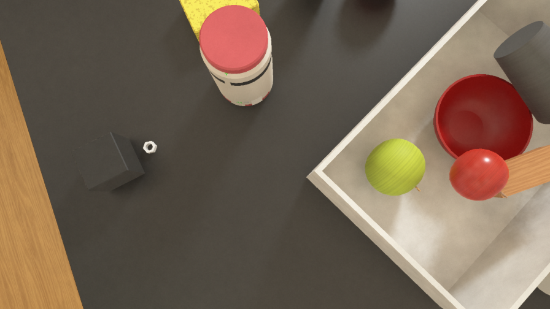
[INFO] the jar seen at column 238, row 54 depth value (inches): 15.3
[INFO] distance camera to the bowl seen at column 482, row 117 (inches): 20.4
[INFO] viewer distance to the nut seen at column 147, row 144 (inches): 20.6
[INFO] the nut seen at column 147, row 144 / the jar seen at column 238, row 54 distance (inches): 8.8
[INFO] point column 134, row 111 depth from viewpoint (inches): 21.0
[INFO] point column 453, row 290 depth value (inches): 19.0
